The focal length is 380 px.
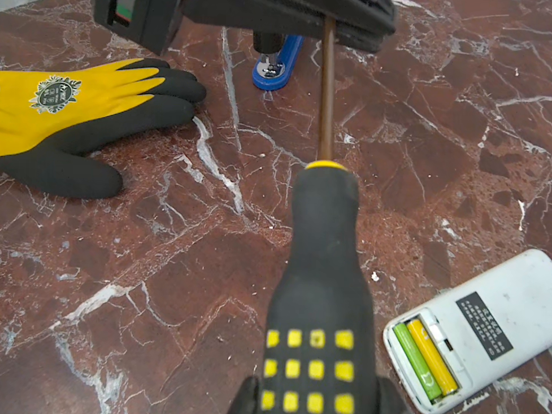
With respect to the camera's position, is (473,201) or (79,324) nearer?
(79,324)

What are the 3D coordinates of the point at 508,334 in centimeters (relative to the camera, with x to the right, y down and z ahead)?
(14.8, 7.5, 23.5)

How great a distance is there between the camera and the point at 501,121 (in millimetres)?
341

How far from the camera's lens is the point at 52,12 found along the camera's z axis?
46.8 centimetres

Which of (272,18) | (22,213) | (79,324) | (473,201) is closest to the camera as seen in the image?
(272,18)

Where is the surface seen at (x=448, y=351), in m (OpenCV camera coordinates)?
(0.109, 0.084, 0.237)

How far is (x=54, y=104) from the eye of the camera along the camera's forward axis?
13.51 inches

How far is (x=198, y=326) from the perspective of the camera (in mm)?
272

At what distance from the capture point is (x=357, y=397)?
0.068 metres

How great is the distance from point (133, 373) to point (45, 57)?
13.29 inches

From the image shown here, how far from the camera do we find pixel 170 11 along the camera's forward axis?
0.425ft

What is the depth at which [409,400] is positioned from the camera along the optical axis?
239 mm

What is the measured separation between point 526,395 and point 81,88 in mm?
407

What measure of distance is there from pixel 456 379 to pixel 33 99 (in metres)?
0.388

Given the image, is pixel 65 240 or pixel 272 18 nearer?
pixel 272 18

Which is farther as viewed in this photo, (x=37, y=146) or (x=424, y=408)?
(x=37, y=146)

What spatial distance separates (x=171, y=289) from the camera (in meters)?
0.286

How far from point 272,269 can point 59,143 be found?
203 mm

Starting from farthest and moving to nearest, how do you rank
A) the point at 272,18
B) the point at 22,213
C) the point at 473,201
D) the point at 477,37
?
the point at 477,37, the point at 22,213, the point at 473,201, the point at 272,18

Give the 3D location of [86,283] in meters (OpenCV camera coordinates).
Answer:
(-0.134, 0.050, 0.294)

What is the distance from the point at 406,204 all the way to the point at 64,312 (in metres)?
0.261

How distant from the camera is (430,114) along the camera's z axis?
1.147 feet

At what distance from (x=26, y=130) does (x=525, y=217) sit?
41.1 cm
